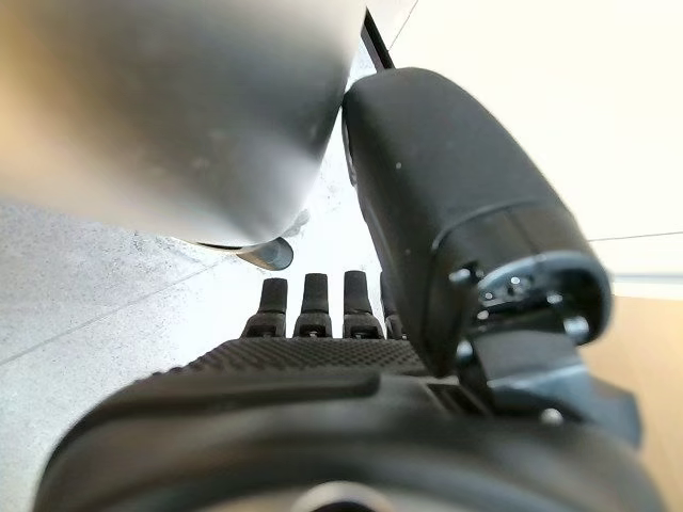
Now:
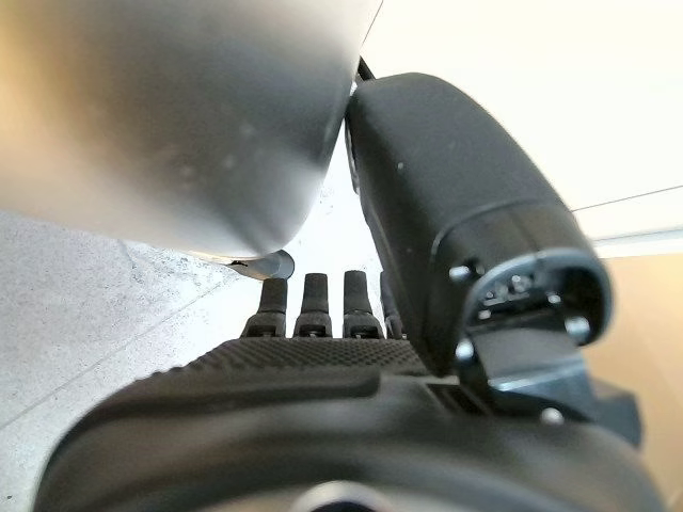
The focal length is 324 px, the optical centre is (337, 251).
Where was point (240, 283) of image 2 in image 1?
[238, 265]
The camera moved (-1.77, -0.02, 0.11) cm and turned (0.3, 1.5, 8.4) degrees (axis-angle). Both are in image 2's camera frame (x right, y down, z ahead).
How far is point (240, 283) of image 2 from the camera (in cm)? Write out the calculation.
Same point in image 1: (238, 265)
Lens distortion: small
With the camera's turn undone = (238, 265) rotated by (-0.3, -1.5, -8.4) degrees = (232, 282)
Disparity in x = 232 - 240 = -8 px, too small to triangulate
Depth by eye ~ 59.6 cm
